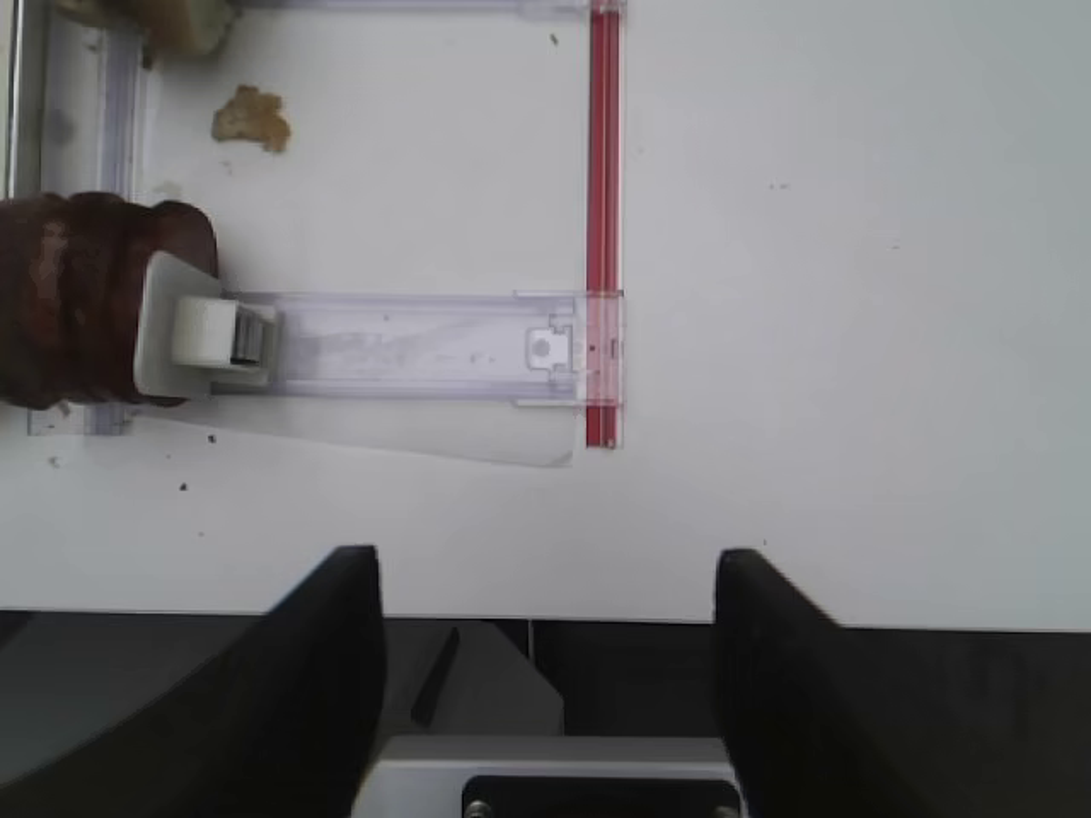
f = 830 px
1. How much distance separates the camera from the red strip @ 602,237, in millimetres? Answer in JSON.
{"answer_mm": 279}
